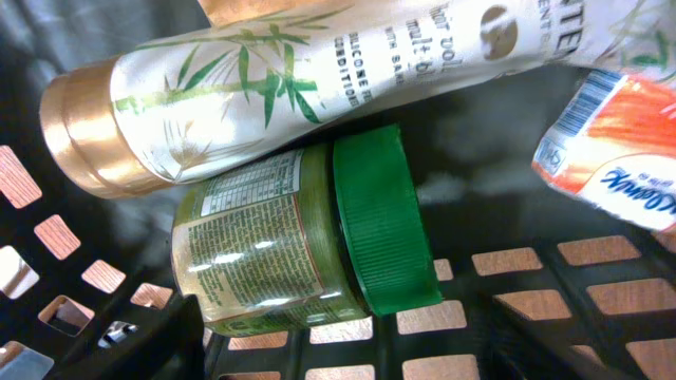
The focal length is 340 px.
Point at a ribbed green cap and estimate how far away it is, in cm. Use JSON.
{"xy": [388, 247], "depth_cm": 9.7}
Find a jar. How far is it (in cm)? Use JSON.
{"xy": [301, 254], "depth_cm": 9.9}
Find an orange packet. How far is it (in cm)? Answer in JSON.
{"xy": [604, 159], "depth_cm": 12.4}
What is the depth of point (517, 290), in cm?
13.4
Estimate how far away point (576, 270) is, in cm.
13.4
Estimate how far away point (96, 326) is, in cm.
15.5
